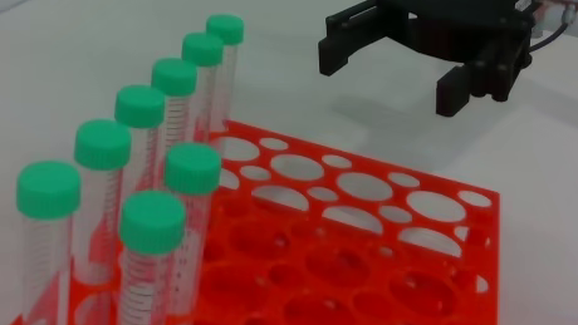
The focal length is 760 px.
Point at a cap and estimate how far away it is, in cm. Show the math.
Position in the image: (153, 213)
Edge pixels: (121, 222), (184, 222)
Span in the image = 184 − 121 = 63 px
Physical span ≈ 2.0 cm
Distance from the camera = focal length × physical span ÷ span in the image = 760 × 2.0 ÷ 63 = 24.1 cm
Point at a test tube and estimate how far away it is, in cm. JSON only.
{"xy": [48, 187], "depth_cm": 25.1}
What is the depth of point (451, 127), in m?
0.60
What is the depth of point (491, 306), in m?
0.32
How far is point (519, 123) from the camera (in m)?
0.63
